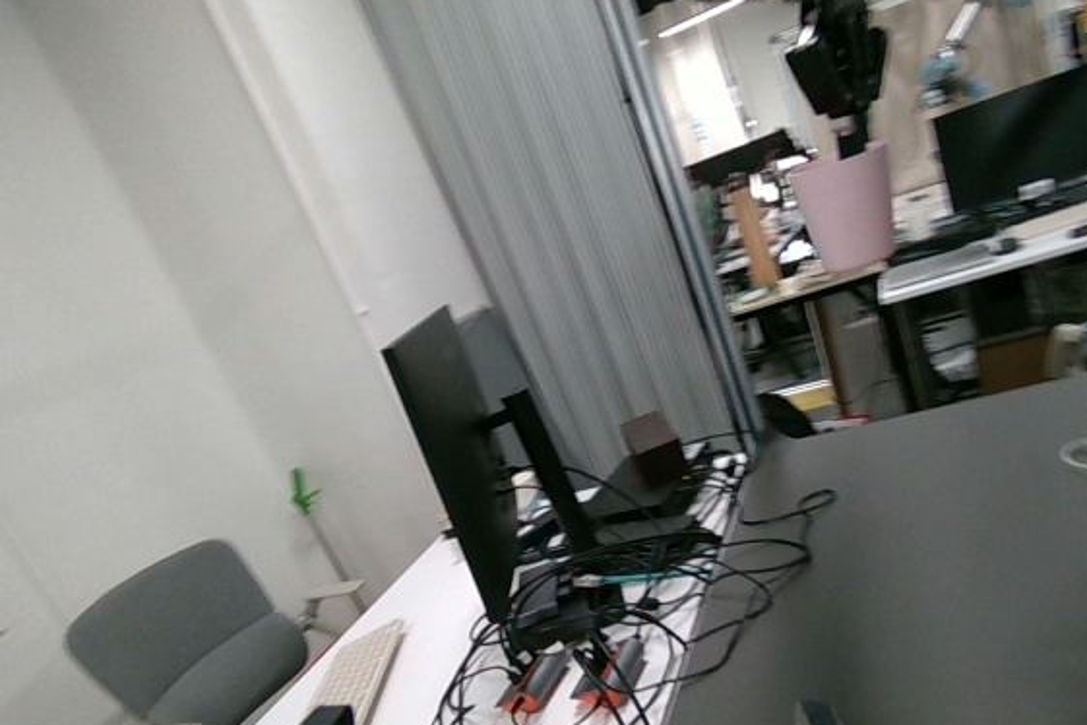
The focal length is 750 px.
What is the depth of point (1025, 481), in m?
0.973
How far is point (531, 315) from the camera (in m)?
2.685
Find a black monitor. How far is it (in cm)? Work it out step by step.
Location: (1049, 128)
Edges: (1013, 89), (1044, 179)
Size in pixels = sqrt((1044 - 1013)^2 + (179 - 89)^2) = 95 px
True size ≈ 30.5 cm
Depth = focal length * true size / size in pixels = 750 * 30.5 / 95 = 240.8 cm
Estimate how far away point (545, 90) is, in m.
2.344
